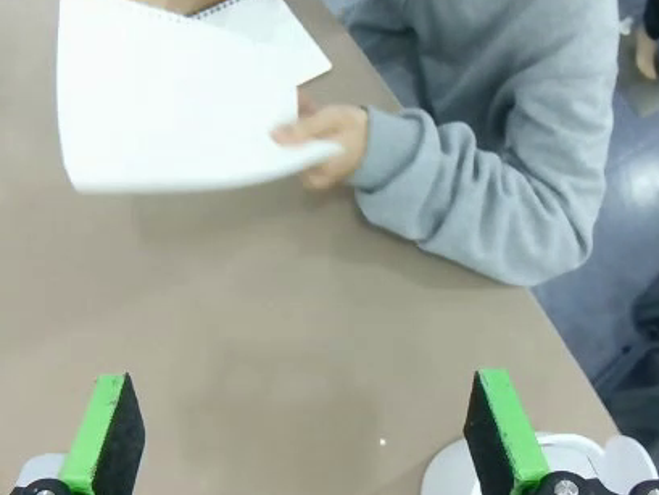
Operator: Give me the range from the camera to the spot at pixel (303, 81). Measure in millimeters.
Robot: 619
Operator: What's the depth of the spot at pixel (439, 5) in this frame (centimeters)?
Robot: 62.5
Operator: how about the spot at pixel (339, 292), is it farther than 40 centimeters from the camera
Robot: yes
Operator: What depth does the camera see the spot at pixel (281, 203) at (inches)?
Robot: 22.8
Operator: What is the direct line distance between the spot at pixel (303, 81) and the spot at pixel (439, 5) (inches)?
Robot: 7.2
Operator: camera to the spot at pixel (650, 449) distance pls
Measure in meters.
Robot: 1.388
